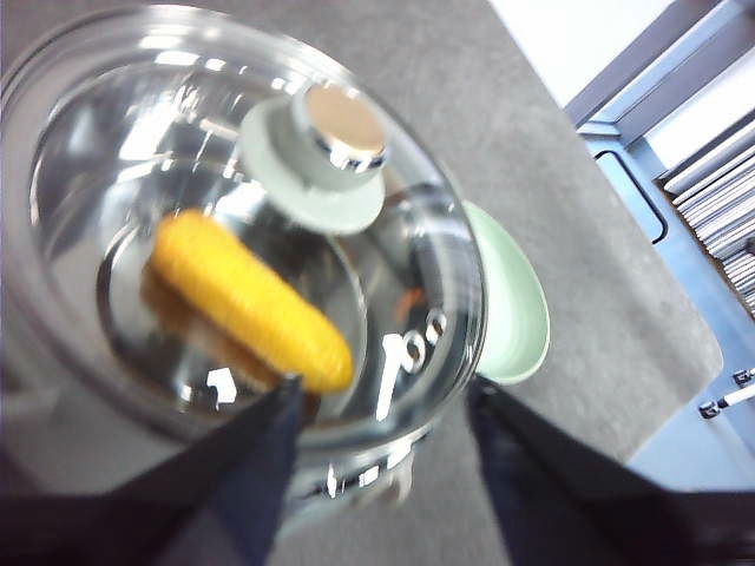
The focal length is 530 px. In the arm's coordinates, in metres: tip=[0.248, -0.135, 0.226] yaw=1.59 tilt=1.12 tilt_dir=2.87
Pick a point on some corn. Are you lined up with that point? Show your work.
Corn: at (201, 258)
Spot straight below the gripper: below the image
Offset right in the image ≈ -0.037 m
Offset up in the image ≈ 0.129 m
Image right, in the arm's axes = (cos(yaw), sin(yaw)) = (cos(1.59), sin(1.59)) = (-0.019, 1.000)
Image up, in the arm's axes = (-sin(yaw), cos(yaw)) = (-1.000, -0.019)
Move = offset right · image right + offset up · image up = -0.037 · (-0.019, 1.000) + 0.129 · (-1.000, -0.019) = (-0.128, -0.039) m
Target = tip + move = (0.248, -0.135) + (-0.128, -0.039) = (0.120, -0.174) m
Length of the move = √((-0.128)² + (-0.039)²) = 0.134 m
Lined up (within 0.02 m)? 0.134 ≥ 0.02, so no
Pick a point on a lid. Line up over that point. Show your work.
Lid: at (126, 109)
Spot straight below the gripper: below the image
Offset right in the image ≈ -0.095 m
Offset up in the image ≈ 0.179 m
Image right, in the arm's axes = (cos(yaw), sin(yaw)) = (cos(1.59), sin(1.59)) = (-0.019, 1.000)
Image up, in the arm's axes = (-sin(yaw), cos(yaw)) = (-1.000, -0.019)
Move = offset right · image right + offset up · image up = -0.095 · (-0.019, 1.000) + 0.179 · (-1.000, -0.019) = (-0.177, -0.098) m
Target = tip + move = (0.248, -0.135) + (-0.177, -0.098) = (0.071, -0.233) m
Length of the move = √((-0.177)² + (-0.098)²) = 0.202 m
Lined up before moving (within 0.02 m)? 0.202 ≥ 0.02, so no
